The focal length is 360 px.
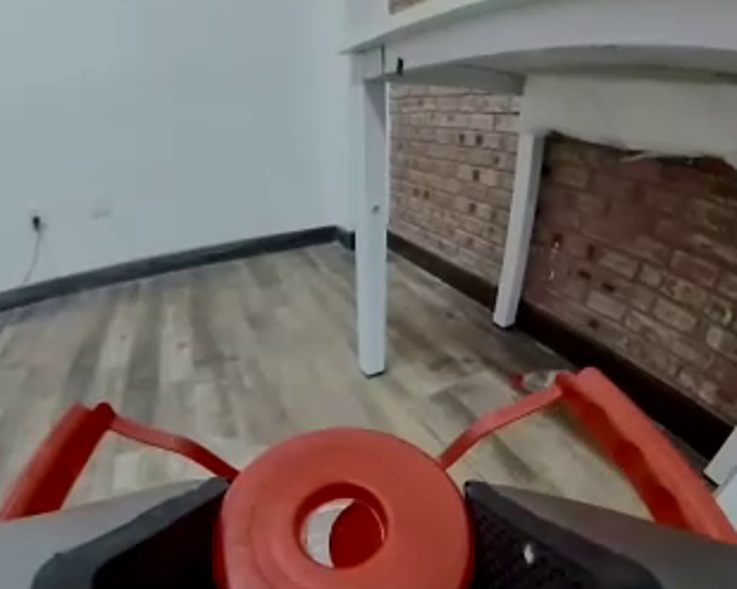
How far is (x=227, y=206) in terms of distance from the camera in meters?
1.548

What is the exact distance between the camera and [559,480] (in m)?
0.629

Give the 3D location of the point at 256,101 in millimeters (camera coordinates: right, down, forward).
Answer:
(-469, -838, 1415)

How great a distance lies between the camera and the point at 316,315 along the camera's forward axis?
119.8cm

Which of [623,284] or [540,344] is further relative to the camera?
[540,344]

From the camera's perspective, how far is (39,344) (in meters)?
0.994

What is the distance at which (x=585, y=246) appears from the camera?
34.77 inches

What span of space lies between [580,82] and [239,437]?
100.7 centimetres

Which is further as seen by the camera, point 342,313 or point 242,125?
point 242,125

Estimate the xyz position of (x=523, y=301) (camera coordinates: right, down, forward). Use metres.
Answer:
(0.490, 0.020, 1.105)

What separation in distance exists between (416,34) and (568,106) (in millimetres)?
387

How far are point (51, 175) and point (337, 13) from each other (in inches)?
54.41

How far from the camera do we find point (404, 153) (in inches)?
60.53

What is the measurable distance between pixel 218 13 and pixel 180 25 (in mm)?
162

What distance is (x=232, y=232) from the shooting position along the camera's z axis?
160.7 cm

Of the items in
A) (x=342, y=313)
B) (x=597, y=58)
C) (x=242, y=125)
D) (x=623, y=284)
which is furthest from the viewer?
(x=242, y=125)

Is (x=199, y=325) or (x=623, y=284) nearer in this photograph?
(x=623, y=284)

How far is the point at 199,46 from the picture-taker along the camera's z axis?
1.213 meters

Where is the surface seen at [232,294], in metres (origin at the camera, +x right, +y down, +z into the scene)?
(-0.527, -0.003, 1.344)

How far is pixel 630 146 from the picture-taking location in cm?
55.3

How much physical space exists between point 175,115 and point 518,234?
4.475 feet

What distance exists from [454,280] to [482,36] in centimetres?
108.2

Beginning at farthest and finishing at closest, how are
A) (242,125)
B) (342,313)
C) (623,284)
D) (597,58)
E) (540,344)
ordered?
(242,125) > (342,313) > (540,344) > (623,284) > (597,58)
